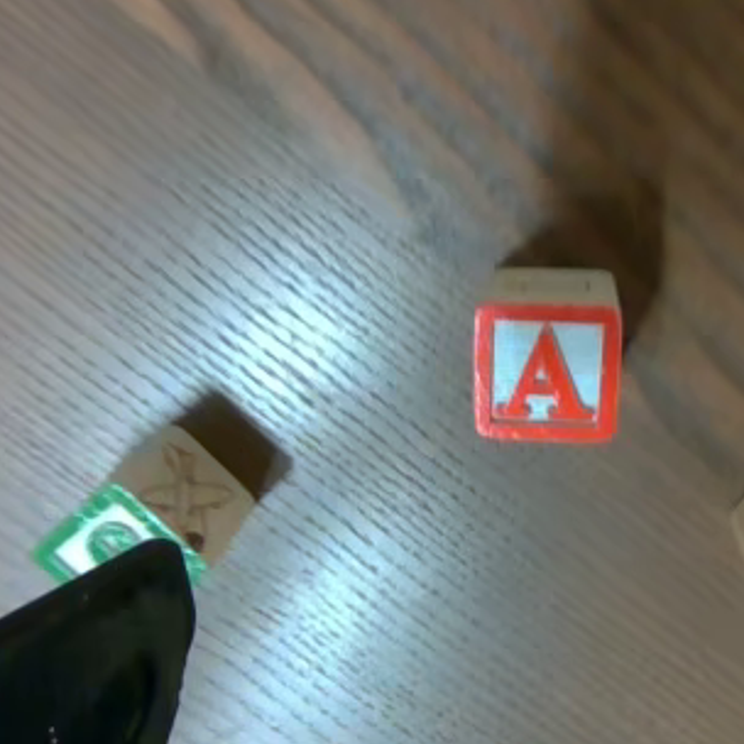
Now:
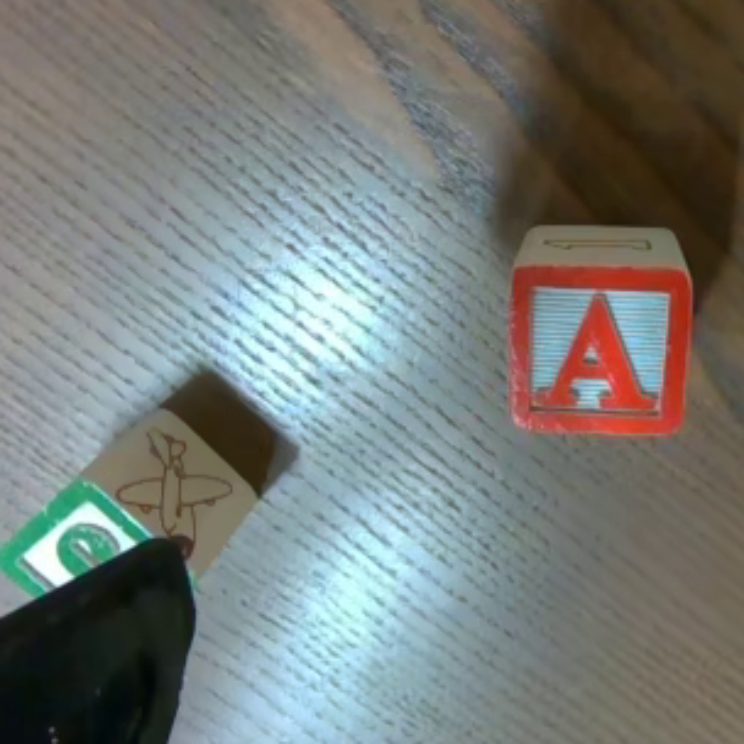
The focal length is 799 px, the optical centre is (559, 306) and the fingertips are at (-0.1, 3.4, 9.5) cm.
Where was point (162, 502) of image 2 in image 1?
[177, 505]
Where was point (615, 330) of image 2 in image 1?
[560, 355]
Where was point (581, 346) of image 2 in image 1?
[532, 368]
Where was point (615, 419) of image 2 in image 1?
[561, 429]
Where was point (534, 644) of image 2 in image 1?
[497, 632]
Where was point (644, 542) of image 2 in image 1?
[591, 537]
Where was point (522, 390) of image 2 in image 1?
[484, 404]
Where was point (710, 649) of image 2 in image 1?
[649, 633]
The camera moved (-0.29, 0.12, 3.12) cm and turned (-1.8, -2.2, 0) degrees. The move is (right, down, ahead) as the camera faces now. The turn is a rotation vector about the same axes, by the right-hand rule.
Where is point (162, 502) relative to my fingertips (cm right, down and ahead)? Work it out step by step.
In image 1: (177, 505)
Lens distortion: small
With the camera's turn undone = (177, 505) rotated by (1.8, 2.2, 0) degrees = (217, 475)
Parallax in x = 217 − 162 = 55 px
Pixels from centre = 217 − 559 = -342 px
Depth = (focal length × move right − pixels from centre × move ahead) ÷ parallax = (799 × (-0.29) − (-342) × 3.12) ÷ 55 = (-231.71 − (-1067.04)) ÷ 55 = 835.33 ÷ 55 = 15.2 cm
Right of the camera = (x − centre x) × depth ÷ focal length = (162 − 559) × 15.2 ÷ 799 = -7.6 cm
Down from the camera = (y − centre y) × depth ÷ focal length = (502 − 306) × 15.2 ÷ 799 = 3.7 cm
From the fingertips = (right, down, depth) − fingertips = (-7.6, 3.7, 15.2) − (-0.1, 3.4, 9.5) = (-7.5, 0.3, 5.7) cm
Is that point where the fingertips would close? no
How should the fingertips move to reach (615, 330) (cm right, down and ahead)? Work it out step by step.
In image 1: (560, 355)
Lens distortion: small, but the parallax is too slight for a reliable depth
Depth by eye ≈ 13.2 cm
Right of the camera = (x − centre x) × depth ÷ focal length = (615 − 559) × 13.2 ÷ 799 = 0.9 cm
Down from the camera = (y − centre y) × depth ÷ focal length = (330 − 306) × 13.2 ÷ 799 = 0.4 cm
From the fingertips = (right, down, depth) − fingertips = (0.9, 0.4, 13.2) − (-0.1, 3.4, 9.5) = (1.0, -3.0, 3.7) cm
Is that point where the fingertips would close? no
